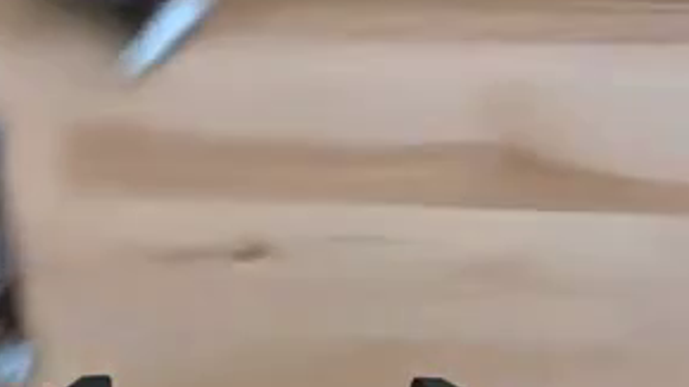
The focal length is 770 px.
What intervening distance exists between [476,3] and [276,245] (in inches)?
4.29

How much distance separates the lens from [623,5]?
290mm

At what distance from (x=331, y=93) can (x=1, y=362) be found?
142 millimetres

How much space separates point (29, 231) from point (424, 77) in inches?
5.65

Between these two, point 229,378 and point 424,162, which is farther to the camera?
point 424,162

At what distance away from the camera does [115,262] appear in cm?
24.7

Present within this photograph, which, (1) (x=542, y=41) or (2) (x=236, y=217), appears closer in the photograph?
(2) (x=236, y=217)

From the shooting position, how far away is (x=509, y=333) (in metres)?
0.254

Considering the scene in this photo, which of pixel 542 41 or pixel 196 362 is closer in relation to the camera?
pixel 196 362

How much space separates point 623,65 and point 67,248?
196mm

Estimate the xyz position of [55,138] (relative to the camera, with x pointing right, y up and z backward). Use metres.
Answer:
(-0.100, 0.020, -0.257)

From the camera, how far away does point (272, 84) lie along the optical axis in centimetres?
27.0

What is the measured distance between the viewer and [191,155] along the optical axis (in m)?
0.260

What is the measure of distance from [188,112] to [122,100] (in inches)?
0.94

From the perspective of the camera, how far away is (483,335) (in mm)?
253

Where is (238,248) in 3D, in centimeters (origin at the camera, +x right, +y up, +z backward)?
(-3.5, -1.8, -25.3)

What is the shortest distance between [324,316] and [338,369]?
0.017 metres

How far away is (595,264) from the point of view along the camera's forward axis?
0.263 meters

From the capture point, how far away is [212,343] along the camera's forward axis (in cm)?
24.3

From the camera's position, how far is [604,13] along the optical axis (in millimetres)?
288

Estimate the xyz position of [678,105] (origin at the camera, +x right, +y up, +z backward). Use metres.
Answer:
(0.107, 0.027, -0.281)
